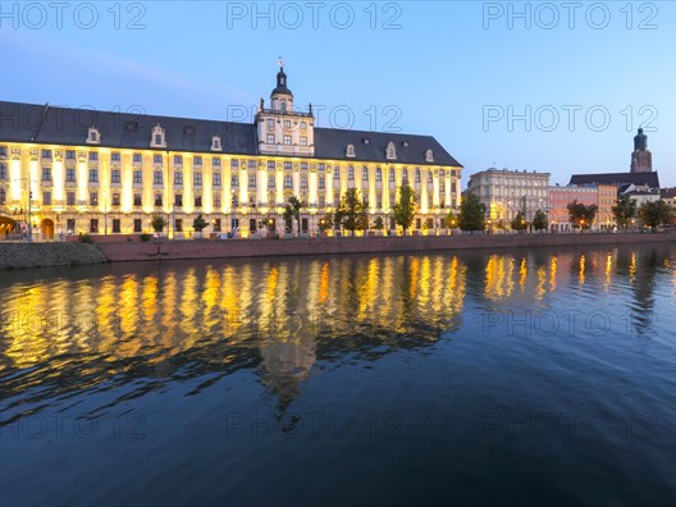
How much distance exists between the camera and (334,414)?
13132 mm

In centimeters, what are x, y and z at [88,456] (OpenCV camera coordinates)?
(-574, 469, 1093)

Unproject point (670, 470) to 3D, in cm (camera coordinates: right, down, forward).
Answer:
(718, 469, 984)

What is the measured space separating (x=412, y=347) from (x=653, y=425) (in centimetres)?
951

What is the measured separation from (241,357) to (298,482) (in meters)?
9.38

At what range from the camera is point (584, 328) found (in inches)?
917

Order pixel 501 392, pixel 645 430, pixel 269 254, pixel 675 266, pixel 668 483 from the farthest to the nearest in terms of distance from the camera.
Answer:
pixel 269 254, pixel 675 266, pixel 501 392, pixel 645 430, pixel 668 483

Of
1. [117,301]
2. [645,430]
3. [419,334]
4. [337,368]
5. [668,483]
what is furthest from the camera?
[117,301]

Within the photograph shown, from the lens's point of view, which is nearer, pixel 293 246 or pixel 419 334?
pixel 419 334

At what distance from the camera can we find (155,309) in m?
29.5

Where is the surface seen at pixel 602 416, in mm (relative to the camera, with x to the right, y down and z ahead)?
(7326, 4527, 12668)

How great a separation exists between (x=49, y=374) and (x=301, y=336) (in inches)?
398

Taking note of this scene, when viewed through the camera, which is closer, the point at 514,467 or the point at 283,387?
the point at 514,467

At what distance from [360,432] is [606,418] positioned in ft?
22.4

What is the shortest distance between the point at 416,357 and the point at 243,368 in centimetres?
672

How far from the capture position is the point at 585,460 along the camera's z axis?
10.4 m

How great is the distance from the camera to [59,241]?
65.8 metres

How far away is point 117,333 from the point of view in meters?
23.0

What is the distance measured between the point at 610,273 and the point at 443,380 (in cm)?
4192

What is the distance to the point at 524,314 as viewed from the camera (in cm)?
2719

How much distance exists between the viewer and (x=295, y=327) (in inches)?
952

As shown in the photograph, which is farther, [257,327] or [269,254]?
[269,254]

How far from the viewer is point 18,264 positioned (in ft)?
185
